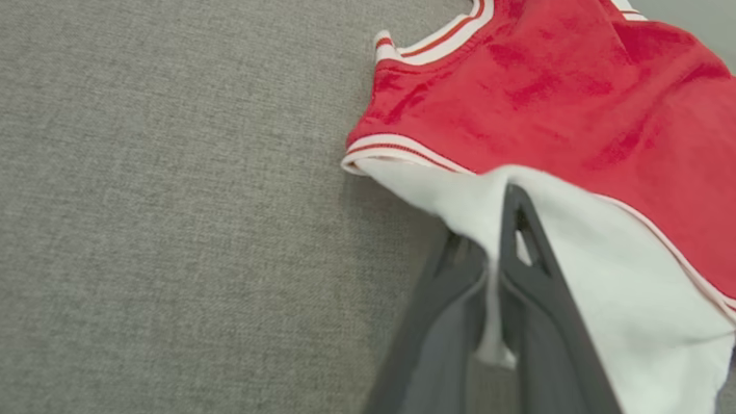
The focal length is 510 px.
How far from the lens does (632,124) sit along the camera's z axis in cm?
24.5

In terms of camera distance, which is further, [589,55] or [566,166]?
[589,55]

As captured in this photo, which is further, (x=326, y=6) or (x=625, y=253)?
(x=326, y=6)

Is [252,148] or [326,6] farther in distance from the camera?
[326,6]

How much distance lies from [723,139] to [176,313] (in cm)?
29.1

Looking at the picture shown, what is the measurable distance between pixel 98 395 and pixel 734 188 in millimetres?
287

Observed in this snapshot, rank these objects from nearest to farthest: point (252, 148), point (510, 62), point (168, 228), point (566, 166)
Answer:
point (168, 228) → point (252, 148) → point (566, 166) → point (510, 62)

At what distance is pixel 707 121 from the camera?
0.271 metres

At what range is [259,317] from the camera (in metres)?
0.162

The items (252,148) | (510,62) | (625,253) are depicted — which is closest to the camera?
(625,253)

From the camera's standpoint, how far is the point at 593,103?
25.5 centimetres

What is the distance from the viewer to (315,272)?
173mm

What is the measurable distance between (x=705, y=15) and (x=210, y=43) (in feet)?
2.763

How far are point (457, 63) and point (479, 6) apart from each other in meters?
0.073

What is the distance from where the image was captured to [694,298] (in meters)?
0.152

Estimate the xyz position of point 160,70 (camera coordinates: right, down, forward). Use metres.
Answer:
(-0.078, -0.053, 0.209)

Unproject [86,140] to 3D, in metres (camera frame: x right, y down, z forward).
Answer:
(-0.090, -0.022, 0.182)

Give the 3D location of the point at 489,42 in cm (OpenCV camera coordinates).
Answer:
(6.4, -8.8, 25.8)

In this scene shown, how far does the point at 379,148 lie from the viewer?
179 mm

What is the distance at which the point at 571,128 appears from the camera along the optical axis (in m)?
0.239

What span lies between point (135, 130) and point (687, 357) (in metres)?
0.196

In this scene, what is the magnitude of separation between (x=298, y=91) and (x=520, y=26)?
0.127 meters

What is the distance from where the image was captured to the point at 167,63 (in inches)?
8.32
